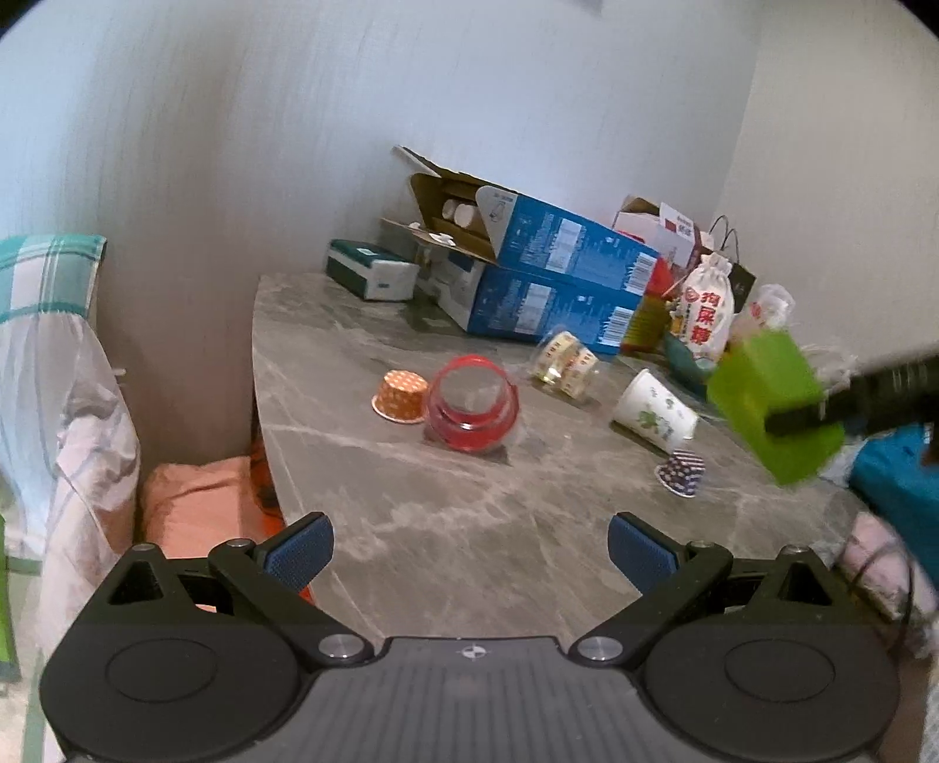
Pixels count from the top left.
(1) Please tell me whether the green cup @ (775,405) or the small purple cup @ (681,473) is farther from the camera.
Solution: small purple cup
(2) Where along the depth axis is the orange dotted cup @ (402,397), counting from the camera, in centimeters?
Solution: 34.4
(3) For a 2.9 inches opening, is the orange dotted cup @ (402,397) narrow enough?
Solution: yes
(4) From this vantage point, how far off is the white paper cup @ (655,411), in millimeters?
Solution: 425
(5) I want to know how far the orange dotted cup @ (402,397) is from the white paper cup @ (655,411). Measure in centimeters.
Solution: 25.8
